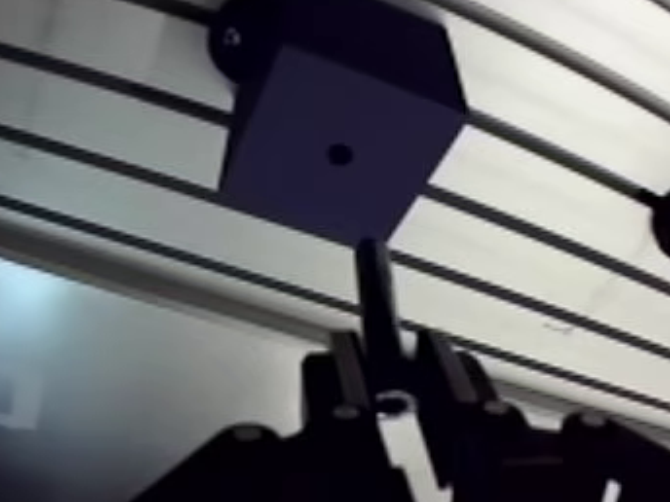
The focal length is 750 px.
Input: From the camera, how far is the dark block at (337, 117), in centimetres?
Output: Close to 27.3 cm.
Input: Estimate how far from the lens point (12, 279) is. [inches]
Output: I'd say 16.4 in.
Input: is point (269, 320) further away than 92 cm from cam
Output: no
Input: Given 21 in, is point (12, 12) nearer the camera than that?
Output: yes
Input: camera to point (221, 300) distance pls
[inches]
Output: Point (221, 300) sits about 17.5 in away.
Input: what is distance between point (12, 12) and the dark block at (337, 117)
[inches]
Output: That's roughly 6.5 in.
